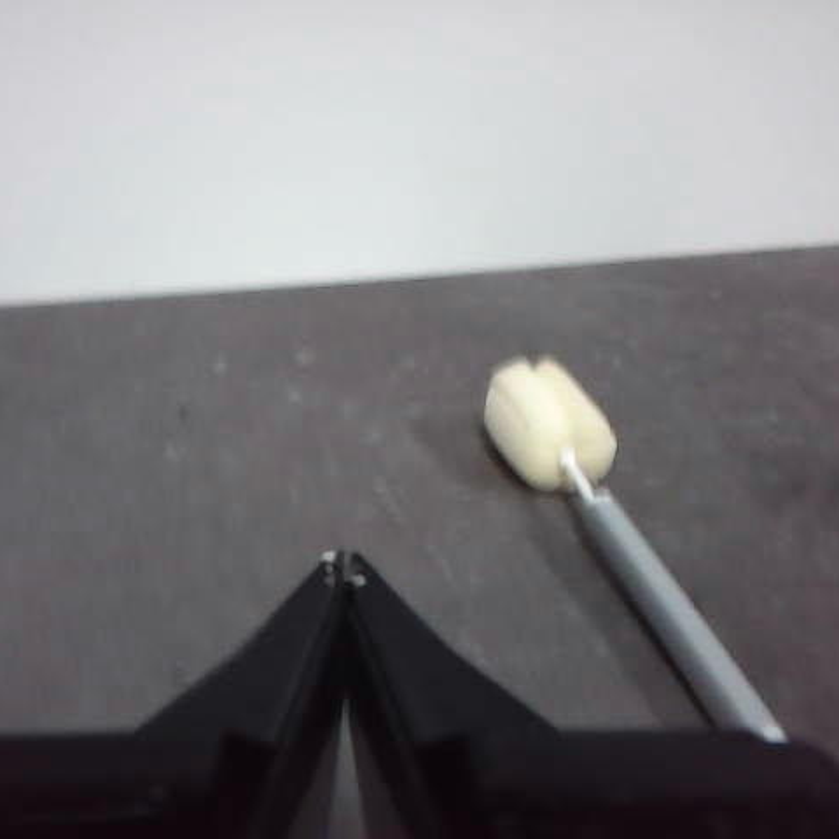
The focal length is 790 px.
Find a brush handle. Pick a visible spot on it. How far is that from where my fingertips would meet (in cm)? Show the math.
Where the fingertips would meet: pixel (343, 581), depth ~ 13.3 cm
Brush handle: pixel (733, 703), depth ~ 27.1 cm
Ahead = object depth - fingertip depth = 27.1 - 13.3 = 13.8 cm
Right of the fingertips ~ 13.2 cm
Down from the fingertips ~ 6.9 cm
Straight-line distance = sqrt(ahead**2 + right**2 + down**2) = sqrt(13.8**2 + 13.2**2 + 6.9**2) = 20.3 cm
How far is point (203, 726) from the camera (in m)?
0.079
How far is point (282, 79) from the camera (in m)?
0.698
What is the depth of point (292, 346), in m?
0.632
